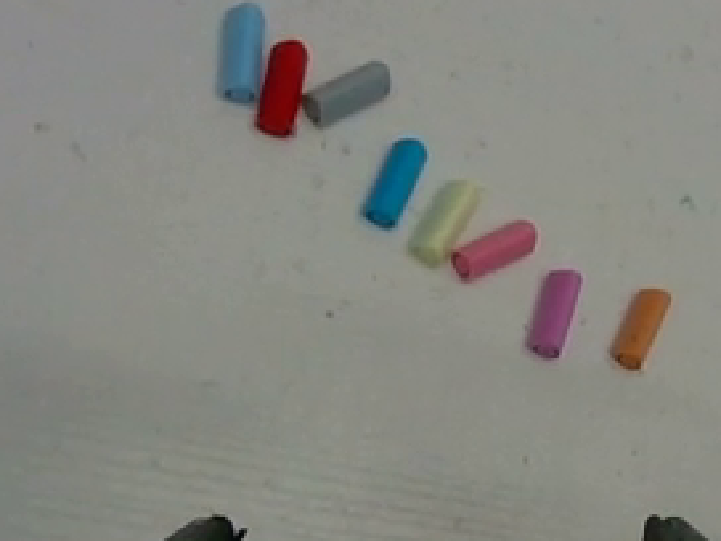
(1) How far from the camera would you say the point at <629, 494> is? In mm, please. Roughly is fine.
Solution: 350
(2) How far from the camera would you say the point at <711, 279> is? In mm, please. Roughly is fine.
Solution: 393
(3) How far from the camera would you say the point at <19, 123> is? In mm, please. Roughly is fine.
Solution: 325
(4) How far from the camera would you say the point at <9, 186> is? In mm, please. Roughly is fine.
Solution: 317
